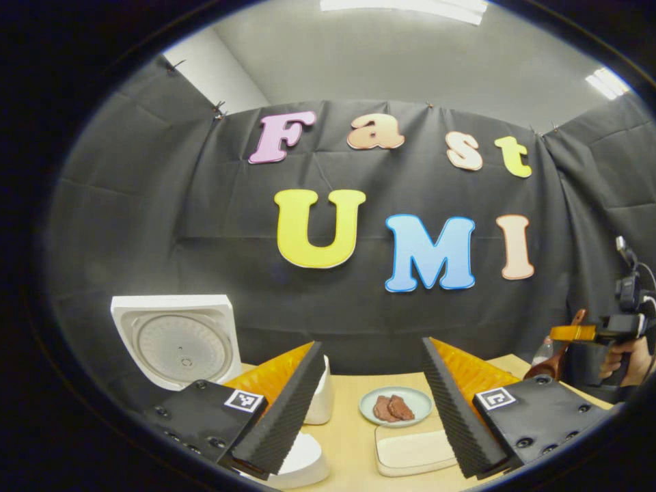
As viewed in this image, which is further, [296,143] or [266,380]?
[296,143]

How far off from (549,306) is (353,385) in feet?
2.75

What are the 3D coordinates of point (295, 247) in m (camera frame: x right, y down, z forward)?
(-0.124, 0.007, 0.820)

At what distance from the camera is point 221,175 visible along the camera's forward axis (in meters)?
0.90

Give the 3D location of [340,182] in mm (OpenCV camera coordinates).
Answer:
(43, -289, 835)

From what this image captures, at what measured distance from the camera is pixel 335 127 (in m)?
0.88

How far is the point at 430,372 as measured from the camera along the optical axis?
103mm

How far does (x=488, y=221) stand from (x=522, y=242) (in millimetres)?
200

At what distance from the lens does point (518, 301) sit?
62.4cm

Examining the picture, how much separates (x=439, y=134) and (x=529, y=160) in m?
0.49

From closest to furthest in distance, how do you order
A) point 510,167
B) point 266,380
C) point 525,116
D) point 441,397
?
point 441,397, point 266,380, point 510,167, point 525,116

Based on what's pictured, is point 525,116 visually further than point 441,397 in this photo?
Yes

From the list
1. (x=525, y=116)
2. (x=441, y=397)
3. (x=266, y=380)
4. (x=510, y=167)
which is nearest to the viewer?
(x=441, y=397)

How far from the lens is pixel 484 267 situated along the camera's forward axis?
688 millimetres

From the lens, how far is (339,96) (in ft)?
6.26

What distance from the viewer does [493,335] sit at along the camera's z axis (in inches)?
25.55

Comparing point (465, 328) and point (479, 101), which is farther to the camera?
point (479, 101)

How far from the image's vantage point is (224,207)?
2.871 feet

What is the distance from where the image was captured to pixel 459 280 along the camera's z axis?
2.336ft

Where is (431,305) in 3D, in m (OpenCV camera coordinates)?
(0.384, 0.261, 0.728)

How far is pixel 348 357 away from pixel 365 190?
756mm

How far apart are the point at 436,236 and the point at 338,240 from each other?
0.37m

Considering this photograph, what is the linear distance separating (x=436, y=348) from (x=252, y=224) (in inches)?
33.34
